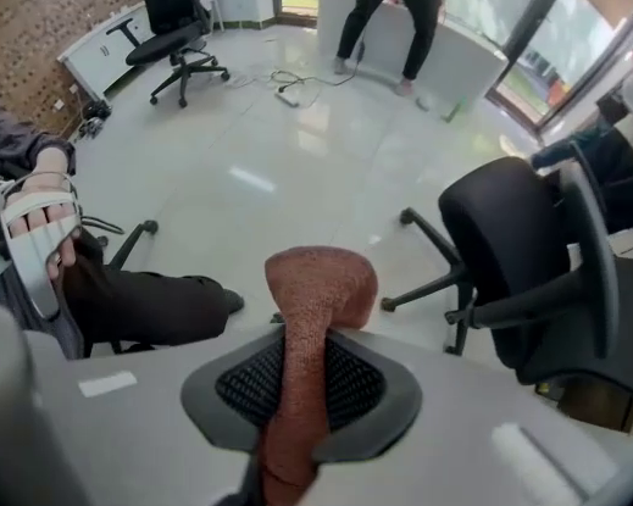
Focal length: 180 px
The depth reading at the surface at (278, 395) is 9.1 centimeters.
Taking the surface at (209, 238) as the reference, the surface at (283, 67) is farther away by 27.1 centimeters.
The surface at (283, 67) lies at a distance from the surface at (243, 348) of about 173.7 centimeters.
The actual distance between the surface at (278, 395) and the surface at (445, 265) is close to 92.1 centimeters.
